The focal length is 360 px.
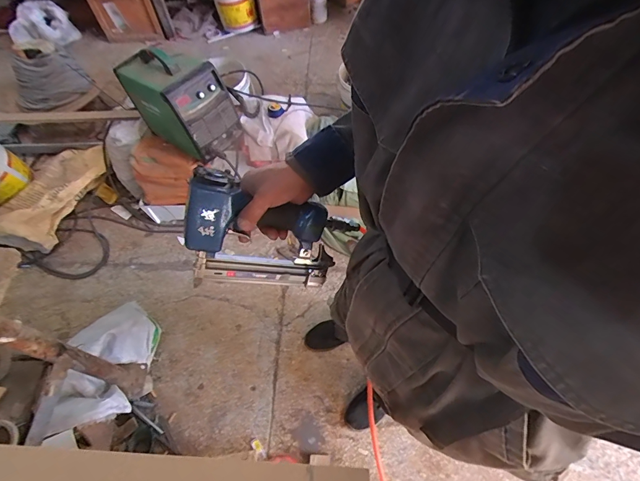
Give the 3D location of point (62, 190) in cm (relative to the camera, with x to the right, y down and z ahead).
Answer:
(-112.3, -21.8, 159.1)

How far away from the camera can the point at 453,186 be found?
214 millimetres

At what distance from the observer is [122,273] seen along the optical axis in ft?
5.152

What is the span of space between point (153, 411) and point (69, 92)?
1485 millimetres

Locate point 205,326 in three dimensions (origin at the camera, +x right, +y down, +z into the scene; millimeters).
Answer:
(-452, 339, 1442)

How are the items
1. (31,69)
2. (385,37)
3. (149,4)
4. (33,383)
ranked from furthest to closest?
(149,4) > (31,69) > (33,383) > (385,37)

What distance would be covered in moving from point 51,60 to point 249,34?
1.148m

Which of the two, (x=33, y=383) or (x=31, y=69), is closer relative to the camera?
(x=33, y=383)

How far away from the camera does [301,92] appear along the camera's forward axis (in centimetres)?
215.3

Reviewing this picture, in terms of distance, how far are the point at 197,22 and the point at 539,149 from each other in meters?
2.809

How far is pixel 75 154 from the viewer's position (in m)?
1.676

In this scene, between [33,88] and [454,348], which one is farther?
[33,88]

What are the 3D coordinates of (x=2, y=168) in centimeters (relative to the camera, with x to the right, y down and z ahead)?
(-137.3, -30.9, 157.4)

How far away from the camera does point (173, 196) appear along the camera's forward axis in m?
1.533

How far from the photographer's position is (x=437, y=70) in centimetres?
22.8

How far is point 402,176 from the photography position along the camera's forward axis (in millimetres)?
248

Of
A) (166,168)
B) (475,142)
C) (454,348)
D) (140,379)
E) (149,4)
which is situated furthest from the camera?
(149,4)

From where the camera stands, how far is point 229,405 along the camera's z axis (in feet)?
4.201

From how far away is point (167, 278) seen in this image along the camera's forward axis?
153.5cm

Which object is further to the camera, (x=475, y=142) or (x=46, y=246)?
(x=46, y=246)

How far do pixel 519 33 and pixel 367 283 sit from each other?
0.980 feet

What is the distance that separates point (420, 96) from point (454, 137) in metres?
0.063

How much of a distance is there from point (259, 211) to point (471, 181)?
0.325 metres
